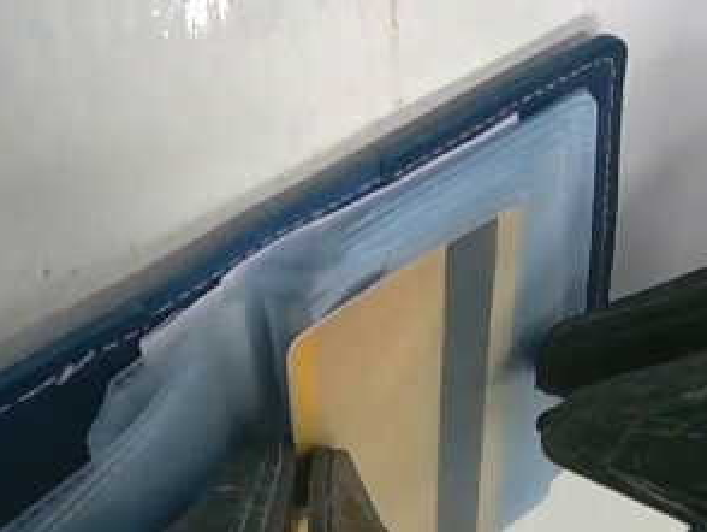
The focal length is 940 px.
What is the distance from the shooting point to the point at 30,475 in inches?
4.87

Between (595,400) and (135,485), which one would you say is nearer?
(135,485)

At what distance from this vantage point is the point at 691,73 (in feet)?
0.667

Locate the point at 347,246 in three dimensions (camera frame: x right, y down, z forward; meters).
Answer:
(-0.001, -0.003, 0.145)

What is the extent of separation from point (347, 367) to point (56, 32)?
6.8cm

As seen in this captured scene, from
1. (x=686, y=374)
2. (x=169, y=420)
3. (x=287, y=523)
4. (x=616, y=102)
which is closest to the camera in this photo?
(x=287, y=523)

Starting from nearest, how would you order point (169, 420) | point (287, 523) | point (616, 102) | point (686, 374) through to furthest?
point (287, 523) < point (169, 420) < point (686, 374) < point (616, 102)

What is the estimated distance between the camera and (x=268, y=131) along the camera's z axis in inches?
5.38

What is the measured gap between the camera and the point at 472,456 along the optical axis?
18.8 cm

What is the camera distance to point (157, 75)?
0.400ft

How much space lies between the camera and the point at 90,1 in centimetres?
11.3

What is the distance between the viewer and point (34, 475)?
124mm

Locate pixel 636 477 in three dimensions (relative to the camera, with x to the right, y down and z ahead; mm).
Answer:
(49, 37, 163)

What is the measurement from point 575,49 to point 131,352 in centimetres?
9.7

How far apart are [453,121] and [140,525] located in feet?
0.264

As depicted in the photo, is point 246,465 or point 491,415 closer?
point 246,465

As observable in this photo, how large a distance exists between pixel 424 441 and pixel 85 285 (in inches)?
2.98

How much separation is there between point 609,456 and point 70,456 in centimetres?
9.1

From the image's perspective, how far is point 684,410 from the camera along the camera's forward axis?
157 mm

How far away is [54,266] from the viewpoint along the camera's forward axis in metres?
0.121

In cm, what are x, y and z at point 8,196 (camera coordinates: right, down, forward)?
(-4.2, -0.8, 11.4)

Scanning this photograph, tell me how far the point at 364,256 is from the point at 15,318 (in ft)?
0.176

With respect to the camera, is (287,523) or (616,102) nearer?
(287,523)
